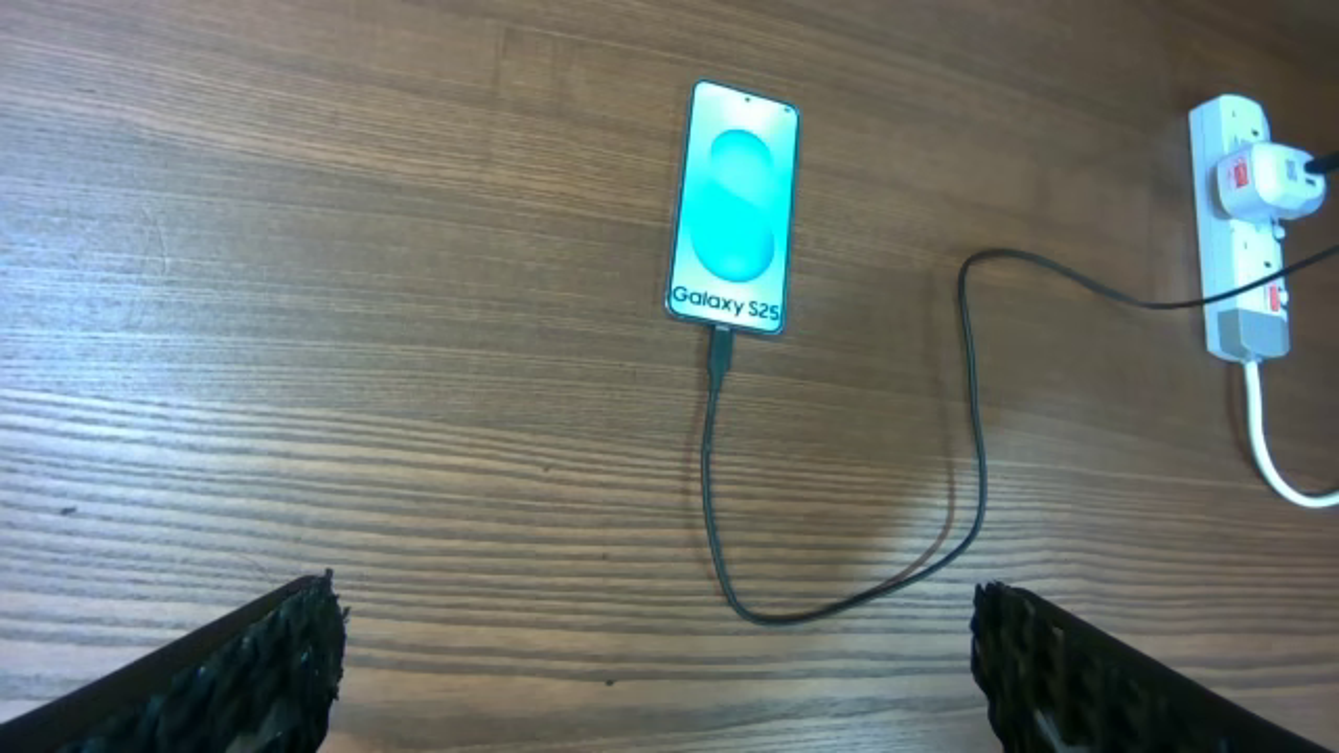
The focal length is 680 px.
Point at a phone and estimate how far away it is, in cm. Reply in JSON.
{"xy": [741, 145], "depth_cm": 39.9}
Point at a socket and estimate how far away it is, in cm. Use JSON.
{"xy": [1229, 124], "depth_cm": 51.4}
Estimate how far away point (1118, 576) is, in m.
0.45
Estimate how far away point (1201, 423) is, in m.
0.49
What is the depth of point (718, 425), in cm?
37.6
